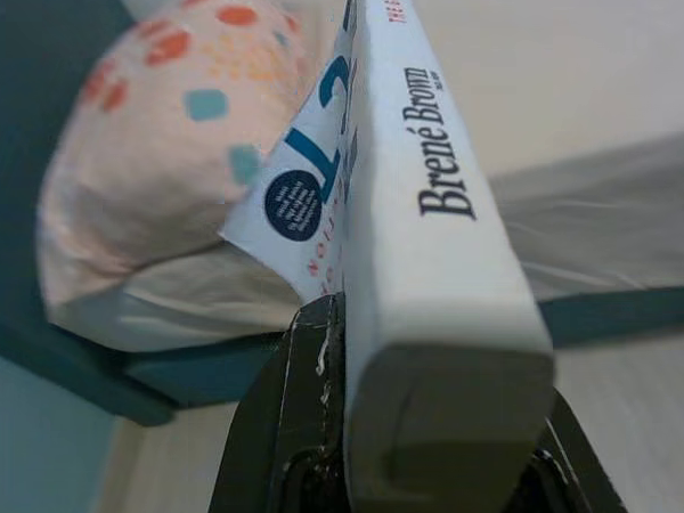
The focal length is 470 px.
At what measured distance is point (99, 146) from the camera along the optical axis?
0.551 m

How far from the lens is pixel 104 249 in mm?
587

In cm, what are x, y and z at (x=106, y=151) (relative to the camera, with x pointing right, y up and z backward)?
(-27.9, 12.4, -54.2)

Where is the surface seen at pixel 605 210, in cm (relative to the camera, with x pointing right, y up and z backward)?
(29.4, 5.1, -51.9)

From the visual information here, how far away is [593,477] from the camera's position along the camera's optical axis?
0.200 feet

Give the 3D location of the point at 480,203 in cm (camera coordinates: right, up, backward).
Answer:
(1.9, 0.7, -6.3)

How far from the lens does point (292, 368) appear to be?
0.221 feet

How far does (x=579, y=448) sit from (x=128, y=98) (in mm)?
624

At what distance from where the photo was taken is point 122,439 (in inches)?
34.93

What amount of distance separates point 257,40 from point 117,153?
0.249 m

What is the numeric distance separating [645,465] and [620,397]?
10.3 centimetres

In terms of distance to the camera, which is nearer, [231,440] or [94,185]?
[231,440]

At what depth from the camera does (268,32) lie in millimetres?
669

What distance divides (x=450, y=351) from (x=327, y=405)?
20mm

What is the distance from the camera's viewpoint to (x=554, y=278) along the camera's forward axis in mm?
597

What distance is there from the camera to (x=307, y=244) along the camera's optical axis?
0.550 ft

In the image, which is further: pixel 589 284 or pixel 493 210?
pixel 589 284

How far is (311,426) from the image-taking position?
0.198ft

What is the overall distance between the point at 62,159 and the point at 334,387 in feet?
2.099

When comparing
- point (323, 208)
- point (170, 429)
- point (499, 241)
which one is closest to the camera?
point (499, 241)

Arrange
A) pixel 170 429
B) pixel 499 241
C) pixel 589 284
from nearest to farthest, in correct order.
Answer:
pixel 499 241 < pixel 589 284 < pixel 170 429

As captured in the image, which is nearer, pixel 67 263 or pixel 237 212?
pixel 237 212

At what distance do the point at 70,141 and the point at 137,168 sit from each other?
14.1 cm
